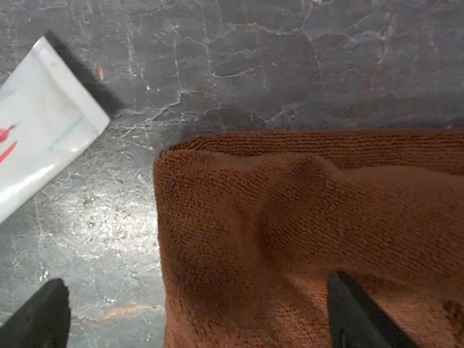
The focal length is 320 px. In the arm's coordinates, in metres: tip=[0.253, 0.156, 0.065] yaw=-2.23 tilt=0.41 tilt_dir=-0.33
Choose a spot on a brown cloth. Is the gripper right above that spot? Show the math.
Brown cloth: pixel (386, 204)
Where the gripper would land: (203, 280)
Offset right in the image ~ 0.060 m
Offset up in the image ~ 0.027 m
Image right, in the arm's axes = (cos(yaw), sin(yaw)) = (cos(-2.23), sin(-2.23)) = (-0.612, -0.790)
Image up, in the arm's axes = (-sin(yaw), cos(yaw)) = (0.790, -0.612)
Move = offset right * image right + offset up * image up = 0.060 * (-0.612, -0.790) + 0.027 * (0.790, -0.612) = (-0.015, -0.064) m
Goal = tip + move = (0.253, 0.156) + (-0.015, -0.064) = (0.238, 0.092) m
Distance to move = sqrt((-0.015)**2 + (-0.064)**2) = 0.066 m
Lined up (within 0.02 m)? 0.066 >= 0.02, so no
